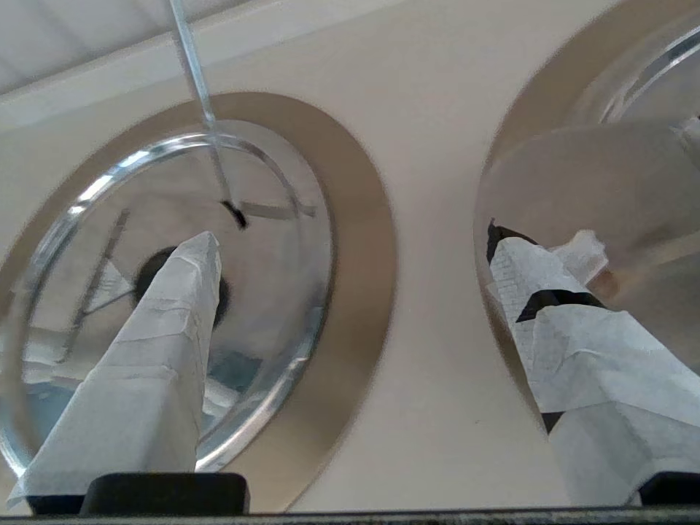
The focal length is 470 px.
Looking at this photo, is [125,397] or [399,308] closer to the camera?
[125,397]

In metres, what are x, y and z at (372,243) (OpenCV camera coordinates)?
(0.012, -0.010, 0.250)

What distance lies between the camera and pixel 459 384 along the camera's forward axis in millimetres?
205

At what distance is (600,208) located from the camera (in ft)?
0.70

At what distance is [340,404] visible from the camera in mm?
219

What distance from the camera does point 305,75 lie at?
1.074ft

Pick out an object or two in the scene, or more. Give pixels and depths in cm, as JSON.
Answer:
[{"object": "stainless lid", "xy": [617, 197], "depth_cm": 21.4}]

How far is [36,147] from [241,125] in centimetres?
24.5

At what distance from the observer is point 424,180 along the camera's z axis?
10.08 inches

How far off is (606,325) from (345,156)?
0.21 m

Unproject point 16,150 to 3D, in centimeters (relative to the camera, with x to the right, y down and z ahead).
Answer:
(-32.8, -11.0, 43.8)

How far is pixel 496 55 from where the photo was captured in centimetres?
27.6

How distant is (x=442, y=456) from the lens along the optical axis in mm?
195

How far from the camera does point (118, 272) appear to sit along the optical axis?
12.26 inches

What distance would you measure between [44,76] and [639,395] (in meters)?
0.51

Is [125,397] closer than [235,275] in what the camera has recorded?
Yes

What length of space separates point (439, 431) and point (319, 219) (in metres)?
0.13

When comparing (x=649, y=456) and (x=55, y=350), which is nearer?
(x=649, y=456)
